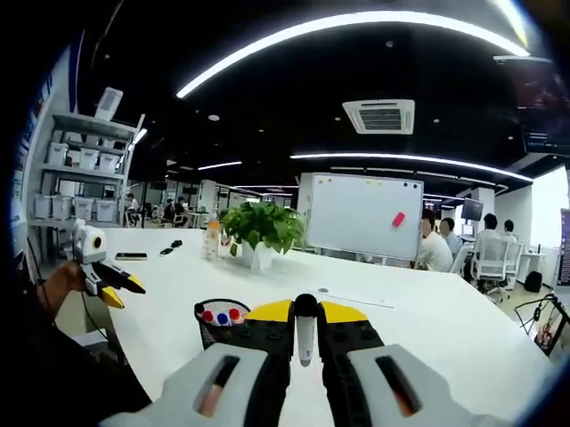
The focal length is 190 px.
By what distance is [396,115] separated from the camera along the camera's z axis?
2.016 metres

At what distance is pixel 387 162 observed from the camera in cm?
411.8

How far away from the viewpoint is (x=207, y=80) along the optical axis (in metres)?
1.734

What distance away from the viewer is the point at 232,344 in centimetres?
5.6

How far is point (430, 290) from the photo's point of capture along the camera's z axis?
1.971 ft

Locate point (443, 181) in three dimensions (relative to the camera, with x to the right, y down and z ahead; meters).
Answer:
(4.358, -1.105, 4.375)

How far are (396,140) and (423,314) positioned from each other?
11.090ft

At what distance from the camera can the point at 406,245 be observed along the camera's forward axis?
1.221 meters

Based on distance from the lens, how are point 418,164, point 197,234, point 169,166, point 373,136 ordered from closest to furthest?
point 197,234, point 373,136, point 418,164, point 169,166

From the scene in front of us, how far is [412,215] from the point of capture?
1.204 metres

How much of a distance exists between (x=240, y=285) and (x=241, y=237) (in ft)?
0.763

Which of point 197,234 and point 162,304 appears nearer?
point 162,304

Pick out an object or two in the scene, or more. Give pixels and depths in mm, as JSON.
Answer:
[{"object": "pen holder", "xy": [216, 318], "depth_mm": 202}]

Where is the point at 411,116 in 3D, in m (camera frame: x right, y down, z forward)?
(1.535, -1.369, 1.942)

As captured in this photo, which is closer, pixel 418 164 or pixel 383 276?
pixel 383 276

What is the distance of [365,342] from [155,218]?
6.278 metres

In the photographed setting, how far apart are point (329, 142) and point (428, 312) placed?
3735mm

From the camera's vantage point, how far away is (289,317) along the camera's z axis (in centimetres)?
8.4
